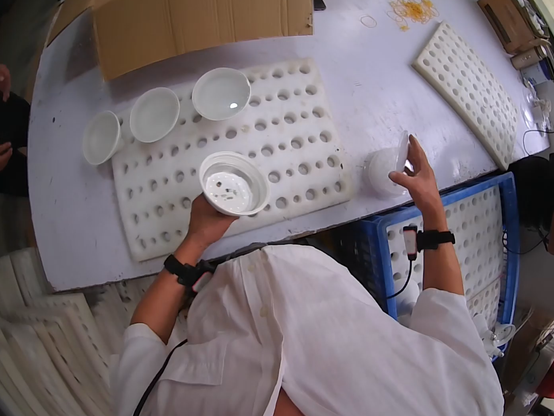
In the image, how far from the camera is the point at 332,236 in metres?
0.901

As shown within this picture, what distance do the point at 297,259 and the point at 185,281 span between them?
0.633 ft

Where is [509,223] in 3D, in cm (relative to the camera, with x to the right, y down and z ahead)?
(84.9, 6.9, 59.6)

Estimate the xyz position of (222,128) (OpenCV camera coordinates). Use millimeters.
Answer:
(-125, -177, 523)

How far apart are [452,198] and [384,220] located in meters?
0.222

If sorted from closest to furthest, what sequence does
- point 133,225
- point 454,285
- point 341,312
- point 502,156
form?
point 341,312 → point 454,285 → point 133,225 → point 502,156

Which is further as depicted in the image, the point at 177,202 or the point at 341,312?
the point at 177,202

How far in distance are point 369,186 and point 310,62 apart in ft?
1.149

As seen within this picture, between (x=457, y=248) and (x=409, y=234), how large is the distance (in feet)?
1.115

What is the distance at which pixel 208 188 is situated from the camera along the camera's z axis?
0.372 meters

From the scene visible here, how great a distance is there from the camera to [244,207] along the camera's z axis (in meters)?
0.395

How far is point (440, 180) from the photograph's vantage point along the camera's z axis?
612mm

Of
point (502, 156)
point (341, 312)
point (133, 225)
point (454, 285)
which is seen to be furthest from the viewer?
point (502, 156)

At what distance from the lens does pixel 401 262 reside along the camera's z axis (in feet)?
1.890

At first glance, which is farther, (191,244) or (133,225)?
(133,225)

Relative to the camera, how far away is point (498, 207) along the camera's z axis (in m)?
0.612

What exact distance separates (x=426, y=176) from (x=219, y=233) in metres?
0.384

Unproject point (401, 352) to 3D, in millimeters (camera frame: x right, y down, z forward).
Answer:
(109, 135, 173)

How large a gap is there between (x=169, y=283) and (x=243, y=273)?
0.444ft

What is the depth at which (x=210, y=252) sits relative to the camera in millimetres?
553

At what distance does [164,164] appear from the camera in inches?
20.25

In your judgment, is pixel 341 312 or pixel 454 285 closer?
pixel 341 312

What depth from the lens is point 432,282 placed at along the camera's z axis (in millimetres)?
356
